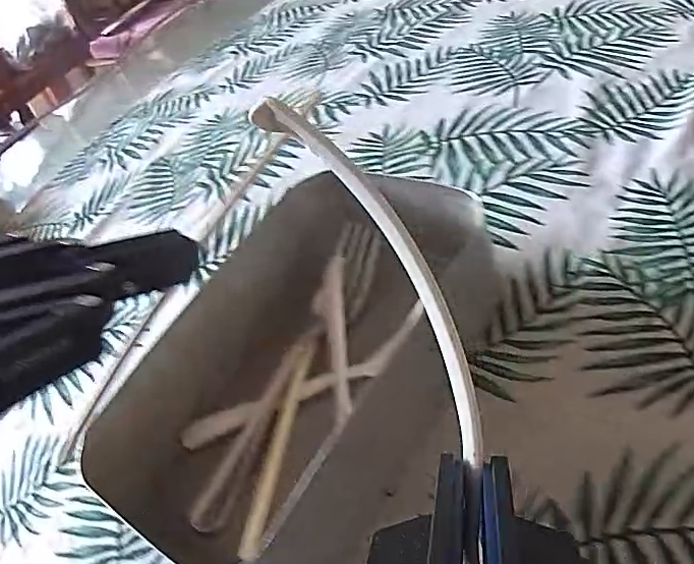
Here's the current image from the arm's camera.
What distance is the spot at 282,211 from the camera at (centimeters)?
34.5 centimeters

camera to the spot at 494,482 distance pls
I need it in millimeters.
106 millimeters

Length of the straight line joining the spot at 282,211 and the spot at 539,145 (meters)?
0.175 meters

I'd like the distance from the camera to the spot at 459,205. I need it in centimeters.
29.7 centimeters

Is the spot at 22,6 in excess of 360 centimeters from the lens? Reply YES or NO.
NO

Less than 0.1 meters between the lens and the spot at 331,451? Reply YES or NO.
NO

